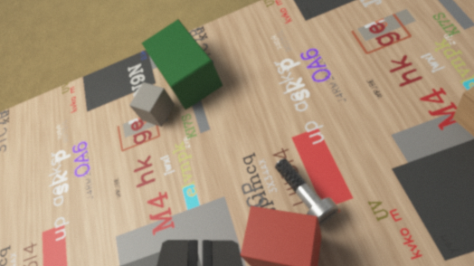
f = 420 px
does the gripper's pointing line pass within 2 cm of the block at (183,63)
no
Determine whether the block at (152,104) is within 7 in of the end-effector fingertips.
no
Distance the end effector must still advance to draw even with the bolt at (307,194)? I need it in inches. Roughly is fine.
about 7 in
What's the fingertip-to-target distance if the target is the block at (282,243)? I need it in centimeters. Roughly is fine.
about 17 cm
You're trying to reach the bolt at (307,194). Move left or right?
right
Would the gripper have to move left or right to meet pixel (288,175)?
right
